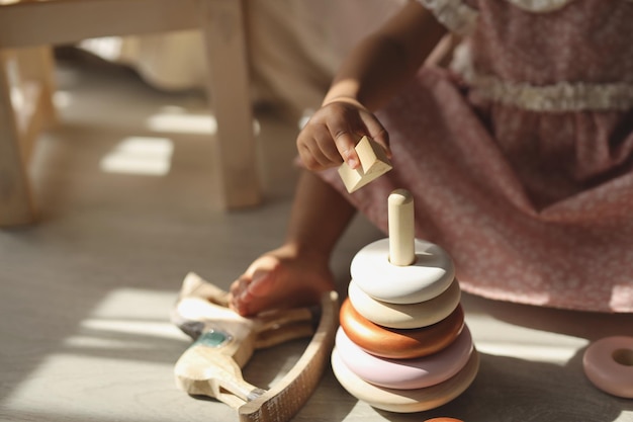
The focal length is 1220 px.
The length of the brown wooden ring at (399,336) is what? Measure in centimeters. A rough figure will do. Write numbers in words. Eight centimetres
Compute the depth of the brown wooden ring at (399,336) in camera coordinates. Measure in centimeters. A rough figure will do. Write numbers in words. Eighty-seven centimetres
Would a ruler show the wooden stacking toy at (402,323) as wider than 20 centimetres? No
